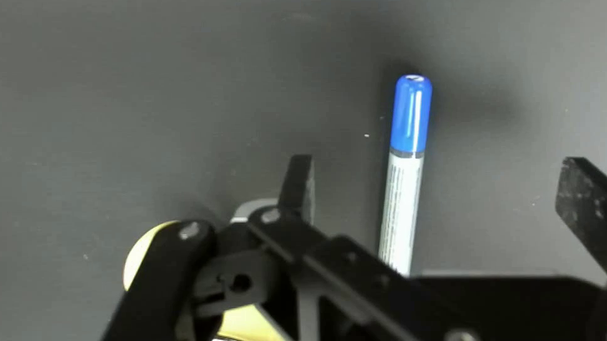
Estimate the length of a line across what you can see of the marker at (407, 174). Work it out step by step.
True size: about 1.8 cm
Opposite edges: (388, 172), (421, 176)
Size in the image = sqrt((421 - 388)^2 + (176 - 172)^2) = 33 px
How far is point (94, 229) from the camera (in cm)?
28.8
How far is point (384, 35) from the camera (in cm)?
22.7
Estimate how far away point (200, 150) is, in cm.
26.0
